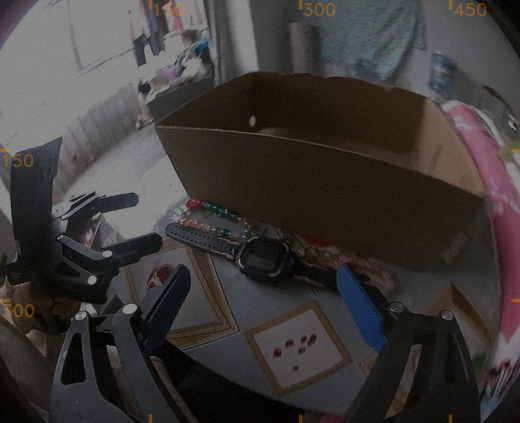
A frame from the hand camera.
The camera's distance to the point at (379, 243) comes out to 0.150 m.
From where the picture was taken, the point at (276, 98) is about 0.307 m away.
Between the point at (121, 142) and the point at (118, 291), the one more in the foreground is the point at (118, 291).
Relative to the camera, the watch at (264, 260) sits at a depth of 0.174 m.
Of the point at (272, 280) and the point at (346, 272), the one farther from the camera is the point at (272, 280).
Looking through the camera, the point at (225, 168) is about 0.172 m away.
